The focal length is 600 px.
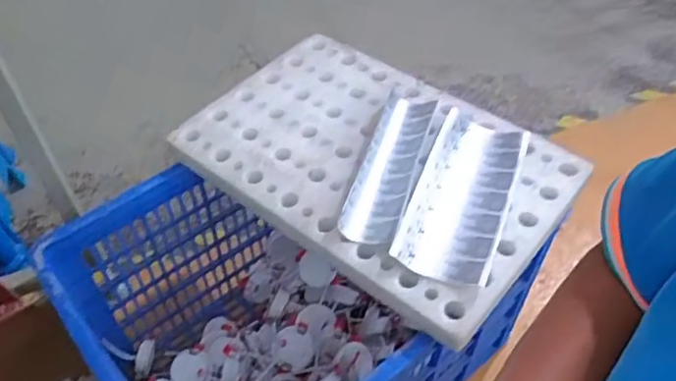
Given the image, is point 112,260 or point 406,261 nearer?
point 406,261

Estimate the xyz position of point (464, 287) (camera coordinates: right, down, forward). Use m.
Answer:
(0.158, 0.121, 0.754)

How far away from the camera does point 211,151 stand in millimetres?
934

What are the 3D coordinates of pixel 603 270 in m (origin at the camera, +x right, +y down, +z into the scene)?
(0.173, 0.052, 0.391)

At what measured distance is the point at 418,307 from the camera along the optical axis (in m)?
0.754

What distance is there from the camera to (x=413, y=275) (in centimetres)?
77.2

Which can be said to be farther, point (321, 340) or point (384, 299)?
point (321, 340)

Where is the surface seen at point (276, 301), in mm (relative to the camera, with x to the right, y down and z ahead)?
(-116, 210, 1135)

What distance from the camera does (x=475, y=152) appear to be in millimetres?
929

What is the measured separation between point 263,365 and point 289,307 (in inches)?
4.70

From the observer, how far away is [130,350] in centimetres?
110.1

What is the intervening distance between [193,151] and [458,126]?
41.6 cm

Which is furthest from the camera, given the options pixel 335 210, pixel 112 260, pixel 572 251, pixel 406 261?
pixel 572 251

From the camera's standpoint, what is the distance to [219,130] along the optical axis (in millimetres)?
968

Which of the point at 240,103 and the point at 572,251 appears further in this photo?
the point at 572,251

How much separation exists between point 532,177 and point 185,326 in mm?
726

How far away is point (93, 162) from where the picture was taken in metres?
1.505

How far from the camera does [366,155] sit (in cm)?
90.2

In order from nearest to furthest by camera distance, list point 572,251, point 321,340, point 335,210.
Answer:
point 335,210 → point 321,340 → point 572,251

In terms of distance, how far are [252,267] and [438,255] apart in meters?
0.550

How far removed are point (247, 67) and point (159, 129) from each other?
32.0cm

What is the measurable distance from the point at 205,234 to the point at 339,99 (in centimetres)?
34.4

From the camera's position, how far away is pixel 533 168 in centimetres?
90.5
